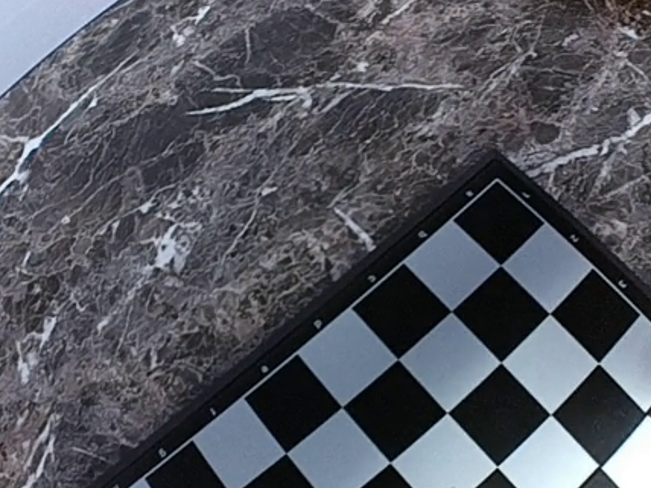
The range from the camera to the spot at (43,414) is 25.6 centimeters.
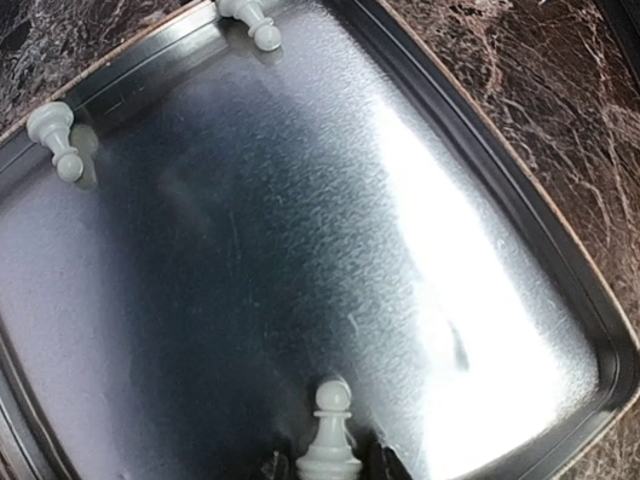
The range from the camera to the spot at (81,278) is 10.4 centimeters.
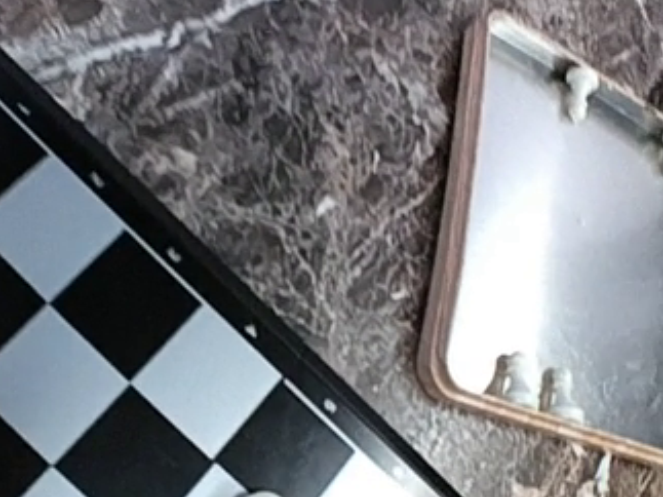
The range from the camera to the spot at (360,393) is 23.3 centimeters.
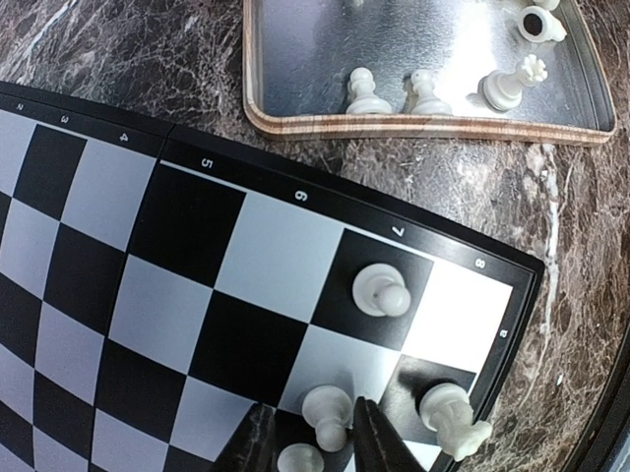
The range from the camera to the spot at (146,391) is 10.0 centimeters.
